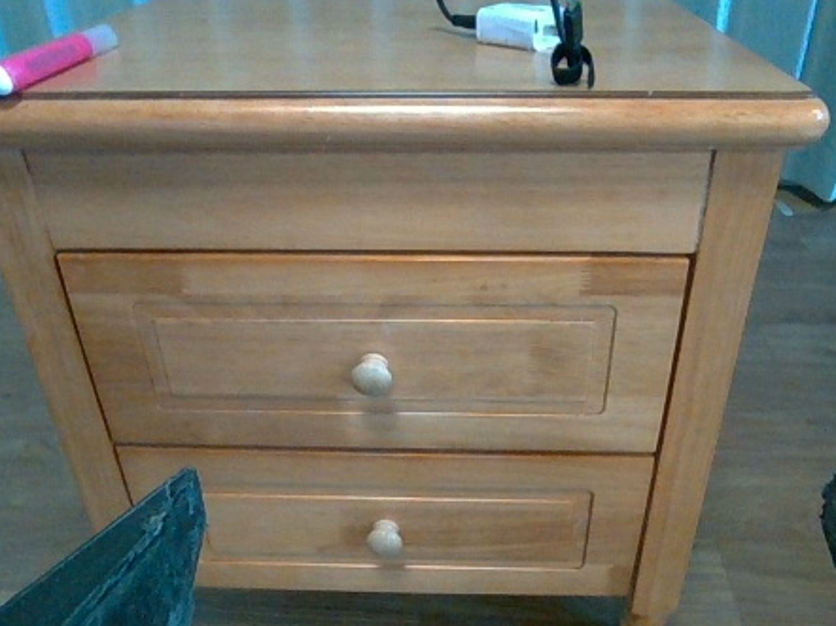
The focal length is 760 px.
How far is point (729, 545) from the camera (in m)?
0.761
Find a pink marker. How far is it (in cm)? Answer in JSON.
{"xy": [40, 63], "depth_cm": 41.7}
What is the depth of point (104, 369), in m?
0.482
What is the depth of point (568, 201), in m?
0.411
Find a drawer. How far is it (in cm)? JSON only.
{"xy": [212, 348], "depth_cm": 47.1}
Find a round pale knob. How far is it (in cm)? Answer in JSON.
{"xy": [371, 375], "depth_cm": 45.9}
